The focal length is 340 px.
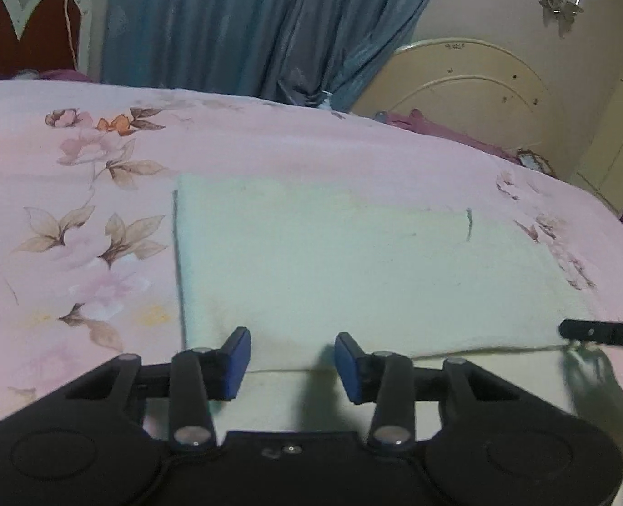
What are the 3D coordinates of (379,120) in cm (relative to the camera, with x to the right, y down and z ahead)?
(33.5, -64.2, 153.3)

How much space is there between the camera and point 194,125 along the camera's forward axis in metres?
0.30

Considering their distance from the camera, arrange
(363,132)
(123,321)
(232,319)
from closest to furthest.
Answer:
(123,321)
(232,319)
(363,132)

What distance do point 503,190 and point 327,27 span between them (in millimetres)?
1172

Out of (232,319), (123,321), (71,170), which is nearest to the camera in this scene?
(123,321)

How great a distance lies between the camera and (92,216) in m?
0.18

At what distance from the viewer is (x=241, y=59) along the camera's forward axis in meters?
1.22

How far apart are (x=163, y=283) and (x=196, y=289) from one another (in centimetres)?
1.8

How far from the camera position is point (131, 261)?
0.17 metres

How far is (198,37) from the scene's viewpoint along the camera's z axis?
1109mm

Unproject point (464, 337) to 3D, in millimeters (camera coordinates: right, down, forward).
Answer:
(97, 52, 192)

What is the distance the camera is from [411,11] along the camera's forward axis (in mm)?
1190

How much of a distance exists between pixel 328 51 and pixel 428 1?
56.4 cm

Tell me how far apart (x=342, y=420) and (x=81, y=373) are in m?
0.12

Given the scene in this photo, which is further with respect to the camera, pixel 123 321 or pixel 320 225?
pixel 320 225

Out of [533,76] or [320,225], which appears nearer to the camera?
[320,225]

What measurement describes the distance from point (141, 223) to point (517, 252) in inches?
14.09

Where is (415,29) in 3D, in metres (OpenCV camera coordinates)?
(0.508, -1.055, 1.291)

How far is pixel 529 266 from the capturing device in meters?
0.31

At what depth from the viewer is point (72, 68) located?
101.9 centimetres

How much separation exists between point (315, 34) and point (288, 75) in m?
0.22

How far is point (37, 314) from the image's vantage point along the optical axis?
12.2cm
